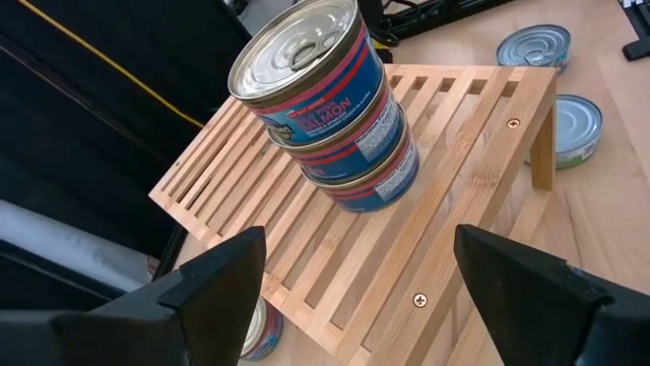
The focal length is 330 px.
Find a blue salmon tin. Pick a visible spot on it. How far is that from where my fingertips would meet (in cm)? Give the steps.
Where the fingertips would meet: at (358, 243), depth ≈ 11.0 cm
Blue salmon tin: at (339, 158), depth ≈ 20.3 cm
Ahead = object depth - fingertip depth = 20.3 - 11.0 = 9.3 cm
Right of the fingertips ≈ -0.3 cm
Down from the fingertips ≈ -3.6 cm
Distance = √(ahead² + right² + down²) = √(9.3² + (-0.3)² + (-3.6)²) = 10.0 cm
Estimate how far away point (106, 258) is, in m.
1.229
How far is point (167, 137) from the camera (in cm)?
186.1
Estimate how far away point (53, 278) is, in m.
1.153
